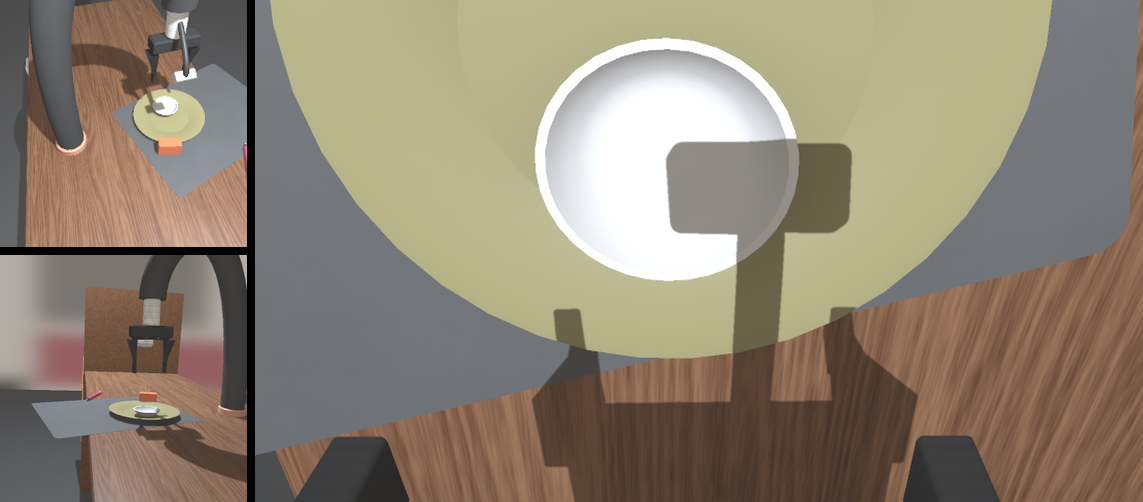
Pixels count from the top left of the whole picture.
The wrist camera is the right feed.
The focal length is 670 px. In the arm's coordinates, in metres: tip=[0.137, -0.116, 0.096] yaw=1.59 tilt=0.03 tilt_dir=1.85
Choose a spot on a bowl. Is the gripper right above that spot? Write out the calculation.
Bowl: at (666, 160)
Going straight down, the gripper lands at: (669, 160)
Gap right in the picture ≈ 0.000 m
Gap up in the picture ≈ 0.000 m
Picture right, in the arm's axes = (cos(yaw), sin(yaw)) = (cos(1.59), sin(1.59)) = (-0.019, 1.000)
Picture up, in the arm's axes = (-sin(yaw), cos(yaw)) = (-1.000, -0.019)
Move = gap right × picture right + gap up × picture up = 0.000 × (-0.019, 1.000) + 0.000 × (-1.000, -0.019) = (0.000, 0.000) m
Goal = tip + move = (0.137, -0.116) + (0.000, 0.000) = (0.137, -0.116) m
Length of the move = √(0.000² + 0.000²) = 0.000 m
Lined up (within 0.02 m)? 0.000 < 0.02, so yes
